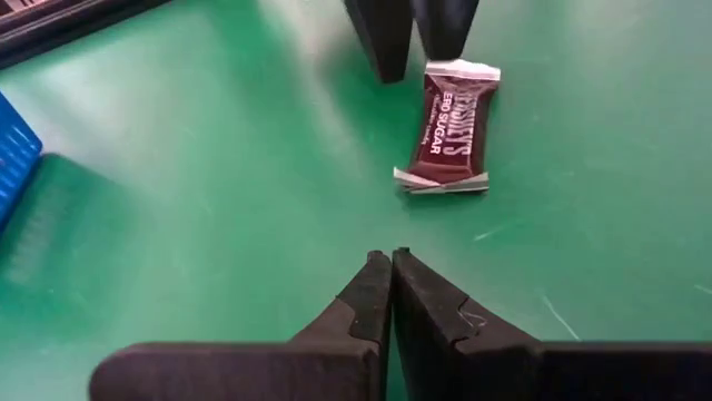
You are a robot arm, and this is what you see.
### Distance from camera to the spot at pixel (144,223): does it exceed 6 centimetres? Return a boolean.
True

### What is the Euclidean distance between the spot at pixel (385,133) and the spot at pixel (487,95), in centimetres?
4.1

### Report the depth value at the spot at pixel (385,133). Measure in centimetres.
14.0

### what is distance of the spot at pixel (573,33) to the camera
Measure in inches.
5.9

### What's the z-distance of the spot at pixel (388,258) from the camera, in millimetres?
101

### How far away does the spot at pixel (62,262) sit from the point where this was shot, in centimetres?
14.0

